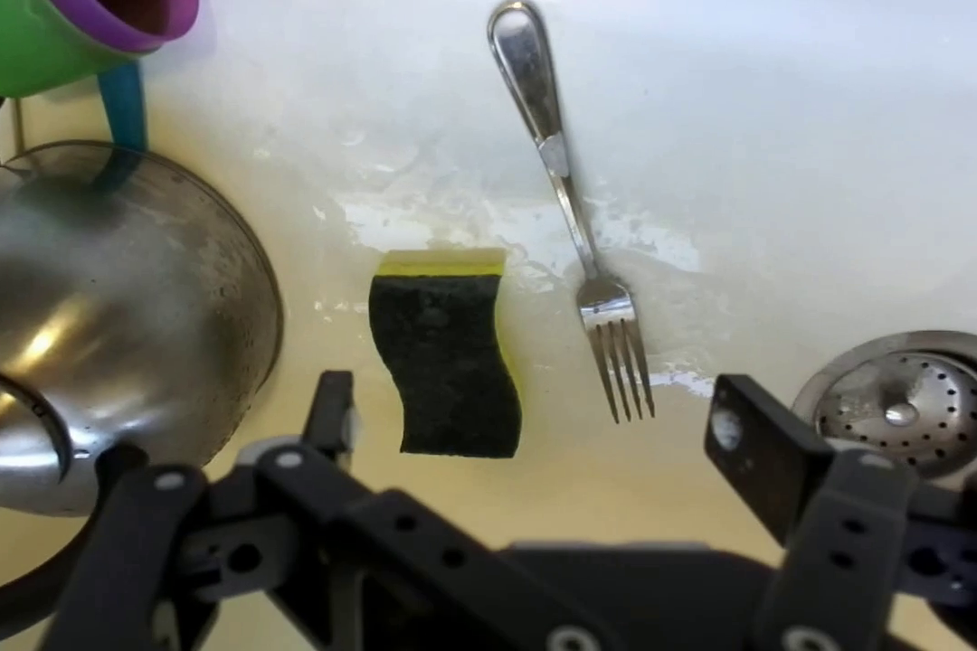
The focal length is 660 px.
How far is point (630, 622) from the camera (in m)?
0.082
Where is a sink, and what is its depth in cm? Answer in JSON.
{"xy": [779, 146], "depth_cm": 29.1}
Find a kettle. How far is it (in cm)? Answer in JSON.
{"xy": [91, 298], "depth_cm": 28.9}
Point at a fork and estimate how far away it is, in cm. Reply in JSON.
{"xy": [555, 159], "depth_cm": 31.1}
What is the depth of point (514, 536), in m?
0.445
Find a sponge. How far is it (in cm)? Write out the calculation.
Location: (444, 363)
Endpoints: (433, 249), (454, 455)
Span in pixels = sqrt((454 - 433)^2 + (455 - 249)^2) = 207 px
True span: about 12.1 cm
Depth = focal length * true span / span in pixels = 660 * 12.1 / 207 = 38.6 cm
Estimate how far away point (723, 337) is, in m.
0.342
